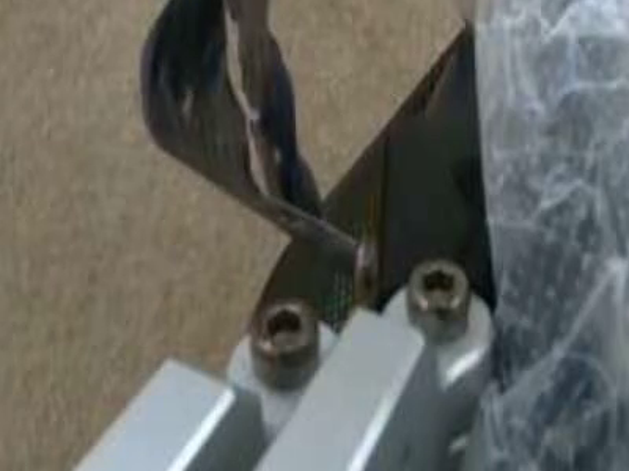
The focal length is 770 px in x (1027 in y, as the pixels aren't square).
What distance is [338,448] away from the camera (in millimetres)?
79

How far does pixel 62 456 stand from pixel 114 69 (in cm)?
15.6

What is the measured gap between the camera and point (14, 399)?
393 millimetres

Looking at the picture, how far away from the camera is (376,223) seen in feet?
0.418

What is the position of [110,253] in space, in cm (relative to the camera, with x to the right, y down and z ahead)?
(-10.2, 0.5, 42.1)

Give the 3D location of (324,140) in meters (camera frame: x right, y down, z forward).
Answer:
(0.008, -0.044, 0.467)

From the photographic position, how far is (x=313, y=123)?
46.8 centimetres

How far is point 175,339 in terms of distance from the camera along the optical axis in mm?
417

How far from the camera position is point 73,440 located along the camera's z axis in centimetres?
39.4

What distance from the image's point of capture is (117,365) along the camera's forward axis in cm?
40.8

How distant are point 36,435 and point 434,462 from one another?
0.331 m

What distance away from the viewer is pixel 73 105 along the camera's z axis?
1.429 feet

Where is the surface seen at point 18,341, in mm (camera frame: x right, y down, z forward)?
(-139, 36, 400)

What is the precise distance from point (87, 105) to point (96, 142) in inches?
0.66

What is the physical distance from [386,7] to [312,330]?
428 millimetres

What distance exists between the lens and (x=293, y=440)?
8.1cm
